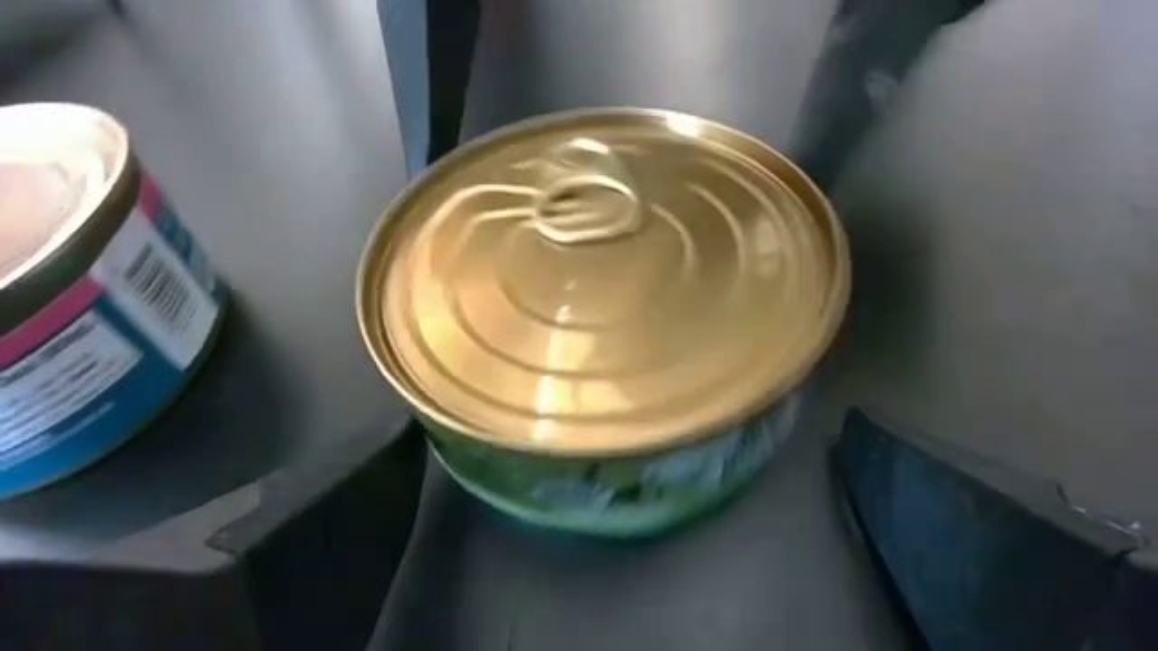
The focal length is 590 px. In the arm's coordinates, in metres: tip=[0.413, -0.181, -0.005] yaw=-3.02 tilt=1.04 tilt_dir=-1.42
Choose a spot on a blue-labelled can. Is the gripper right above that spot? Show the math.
Blue-labelled can: at (75, 288)
Spot straight below the gripper: (638, 433)
Offset right in the image ≈ -0.099 m
Offset up in the image ≈ 0.017 m
Image right, in the arm's axes = (cos(yaw), sin(yaw)) = (cos(-3.02), sin(-3.02)) = (-0.993, -0.121)
Image up, in the arm's axes = (-sin(yaw), cos(yaw)) = (0.121, -0.993)
Move = offset right × image right + offset up × image up = -0.099 × (-0.993, -0.121) + 0.017 × (0.121, -0.993) = (0.100, -0.005) m
Goal = tip + move = (0.413, -0.181) + (0.100, -0.005) = (0.513, -0.186) m
Length of the move = √(0.100² + (-0.005)²) = 0.100 m
Lined up (within 0.02 m)? 0.100 ≥ 0.02, so no
